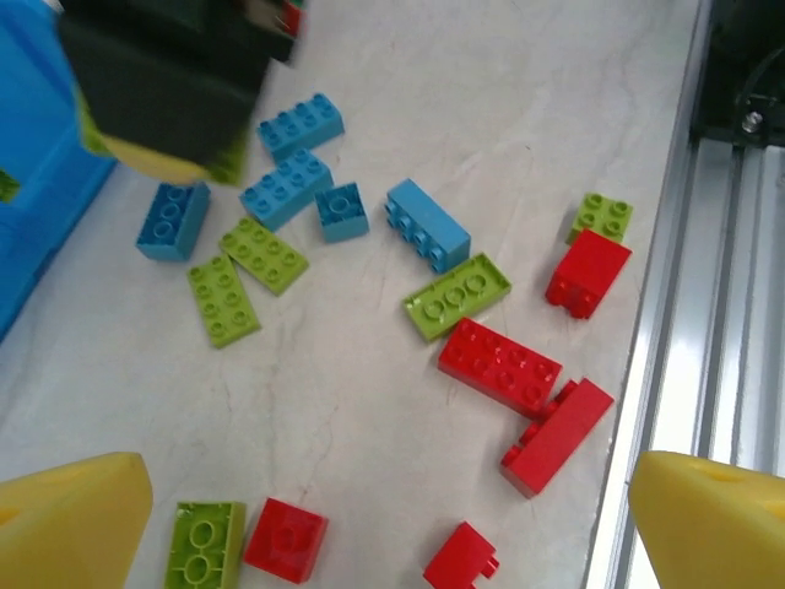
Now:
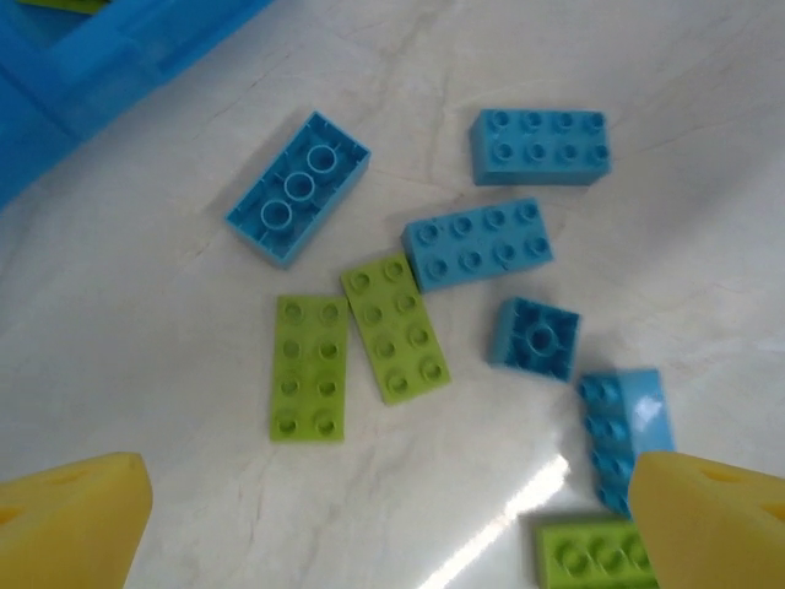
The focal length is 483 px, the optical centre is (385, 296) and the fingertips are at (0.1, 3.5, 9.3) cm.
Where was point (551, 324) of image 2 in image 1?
[343, 195]
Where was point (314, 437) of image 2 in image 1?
[240, 331]
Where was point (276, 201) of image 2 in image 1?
[160, 223]
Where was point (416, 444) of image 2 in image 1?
[307, 308]
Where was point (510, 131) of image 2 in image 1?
[274, 128]
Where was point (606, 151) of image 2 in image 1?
[330, 105]
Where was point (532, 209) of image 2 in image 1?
[301, 151]
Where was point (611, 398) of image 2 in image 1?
[393, 208]
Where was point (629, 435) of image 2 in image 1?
[415, 220]
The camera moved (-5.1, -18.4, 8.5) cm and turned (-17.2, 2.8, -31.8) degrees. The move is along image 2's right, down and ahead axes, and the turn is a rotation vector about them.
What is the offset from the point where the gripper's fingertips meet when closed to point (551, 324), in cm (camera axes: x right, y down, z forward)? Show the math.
Match in image 1: (343, 195)
Lens distortion: small
Corrected for the turn = (343, 195) rotated by (17.2, -2.8, 31.8) degrees = (424, 20)
Parallax in y = 20 - 324 = -304 px
Pixels from centre = 20 - 296 = -276 px
Depth = (focal length * move down - pixels from centre * move ahead) / parallax = (483 * (-18.4) - (-276) * 8.5) / (-304) = (-8887.2 - (-2346)) / (-304) = -6541.2 / (-304) = 21.5 cm
Right of the camera = (x - centre x) * depth / focal length = (551 - 385) * 21.5 / 483 = 7.4 cm
Down from the camera = (y - centre y) * depth / focal length = (324 - 296) * 21.5 / 483 = 1.2 cm
Offset = (right, down, depth) - fingertips = (7.4, 1.2, 21.5) - (0.1, 3.5, 9.3) = (7.3, -2.3, 12.2) cm
If I closed now, would that point be between the fingertips? no
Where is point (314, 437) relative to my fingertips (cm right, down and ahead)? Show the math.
Match in image 1: (240, 331)
Lens distortion: small
Corrected for the turn = (240, 331) rotated by (17.2, -2.8, 31.8) degrees = (252, 96)
Parallax in y = 96 - 437 = -341 px
Pixels from centre = 96 - 296 = -200 px
Depth = (focal length * move down - pixels from centre * move ahead) / parallax = (483 * (-18.4) - (-200) * 8.5) / (-341) = (-8887.2 - (-1700)) / (-341) = -7187.2 / (-341) = 21.1 cm
Right of the camera = (x - centre x) * depth / focal length = (314 - 385) * 21.1 / 483 = -3.1 cm
Down from the camera = (y - centre y) * depth / focal length = (437 - 296) * 21.1 / 483 = 6.2 cm
Offset = (right, down, depth) - fingertips = (-3.1, 6.2, 21.1) - (0.1, 3.5, 9.3) = (-3.2, 2.7, 11.8) cm
If I closed now, would that point be between the fingertips? no
